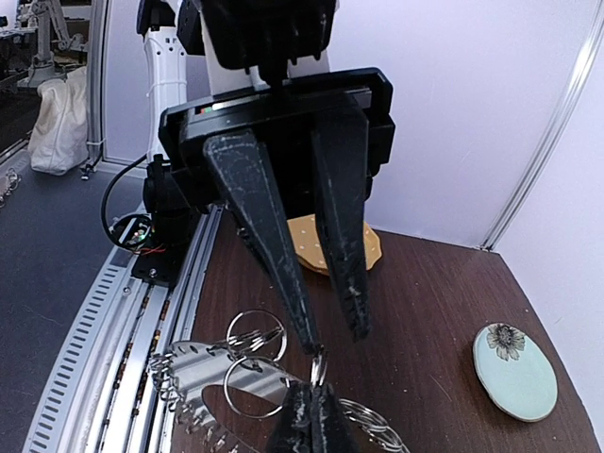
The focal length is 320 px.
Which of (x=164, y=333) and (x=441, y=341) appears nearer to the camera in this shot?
(x=164, y=333)

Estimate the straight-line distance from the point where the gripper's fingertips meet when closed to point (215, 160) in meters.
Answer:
0.084

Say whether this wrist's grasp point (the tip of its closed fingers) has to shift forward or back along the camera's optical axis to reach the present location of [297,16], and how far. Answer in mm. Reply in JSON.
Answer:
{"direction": "back", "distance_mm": 20}

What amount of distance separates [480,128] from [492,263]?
328 millimetres

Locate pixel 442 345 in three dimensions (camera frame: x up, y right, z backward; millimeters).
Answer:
(-194, 217, -457)

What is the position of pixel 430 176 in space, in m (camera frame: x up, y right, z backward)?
(0.108, 0.286, -0.693)

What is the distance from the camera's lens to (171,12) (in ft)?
1.154

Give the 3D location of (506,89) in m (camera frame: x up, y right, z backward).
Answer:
(0.294, 0.436, -0.562)

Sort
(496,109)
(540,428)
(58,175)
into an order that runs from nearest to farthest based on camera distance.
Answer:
(540,428) → (58,175) → (496,109)

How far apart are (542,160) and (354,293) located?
0.809m

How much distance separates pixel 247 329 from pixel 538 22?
80.6 centimetres

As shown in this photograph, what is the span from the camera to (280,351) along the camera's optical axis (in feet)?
1.272

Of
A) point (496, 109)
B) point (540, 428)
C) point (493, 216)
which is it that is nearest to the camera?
point (540, 428)

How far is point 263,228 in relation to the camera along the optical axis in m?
0.100

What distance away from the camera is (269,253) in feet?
0.323

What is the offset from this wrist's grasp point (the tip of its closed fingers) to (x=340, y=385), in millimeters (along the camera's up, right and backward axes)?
(-149, 41, -276)

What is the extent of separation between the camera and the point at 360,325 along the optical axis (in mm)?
98

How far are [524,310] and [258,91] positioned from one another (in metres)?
0.725

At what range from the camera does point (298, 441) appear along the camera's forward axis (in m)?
0.061

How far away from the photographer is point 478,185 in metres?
0.709

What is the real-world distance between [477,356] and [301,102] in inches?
19.11

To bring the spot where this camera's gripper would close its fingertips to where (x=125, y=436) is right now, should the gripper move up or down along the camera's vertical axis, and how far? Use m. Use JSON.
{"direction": "down", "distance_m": 0.164}

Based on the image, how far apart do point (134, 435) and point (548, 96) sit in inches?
37.94

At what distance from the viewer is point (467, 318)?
0.521 metres

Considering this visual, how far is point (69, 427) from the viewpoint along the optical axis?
0.732ft

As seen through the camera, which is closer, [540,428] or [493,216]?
[540,428]

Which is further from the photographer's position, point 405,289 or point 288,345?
point 405,289
